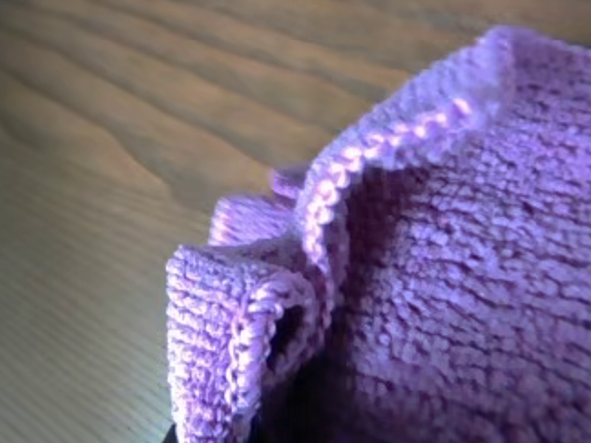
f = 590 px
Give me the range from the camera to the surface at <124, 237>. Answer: 18.7 cm.
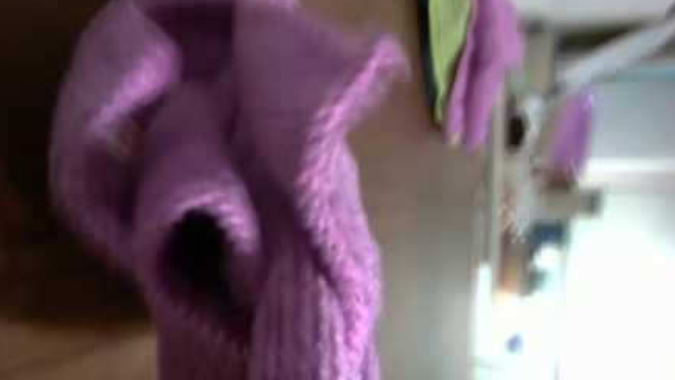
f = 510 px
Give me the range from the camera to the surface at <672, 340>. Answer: 314.3 cm.
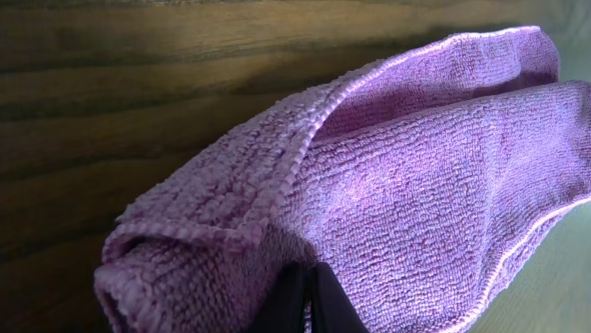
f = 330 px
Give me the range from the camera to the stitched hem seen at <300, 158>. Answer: 8.2 cm.
